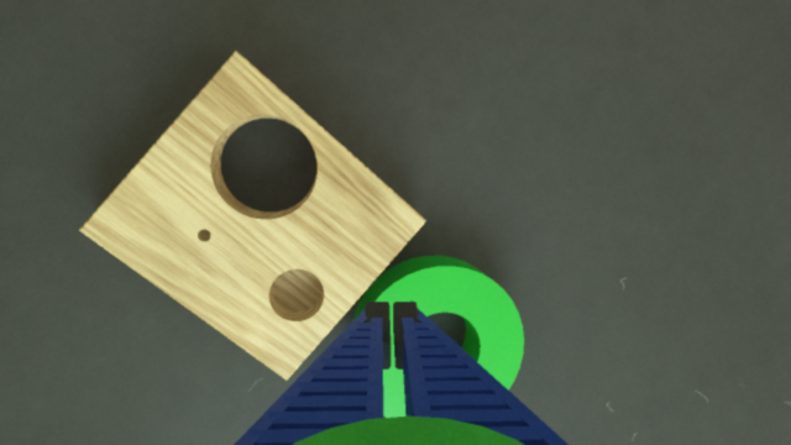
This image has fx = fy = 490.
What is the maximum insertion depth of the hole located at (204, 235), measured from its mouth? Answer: About 0.004 metres
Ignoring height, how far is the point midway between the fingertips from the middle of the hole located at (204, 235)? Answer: About 0.065 metres
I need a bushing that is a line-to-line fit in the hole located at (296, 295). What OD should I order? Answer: About 0.020 metres
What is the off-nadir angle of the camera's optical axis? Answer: About 13°
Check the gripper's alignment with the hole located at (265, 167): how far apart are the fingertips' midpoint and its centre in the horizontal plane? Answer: About 0.060 metres
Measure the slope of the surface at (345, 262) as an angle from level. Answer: About 0°
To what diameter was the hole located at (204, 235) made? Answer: About 0.004 metres
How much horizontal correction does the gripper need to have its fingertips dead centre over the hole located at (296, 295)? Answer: About 0.030 metres
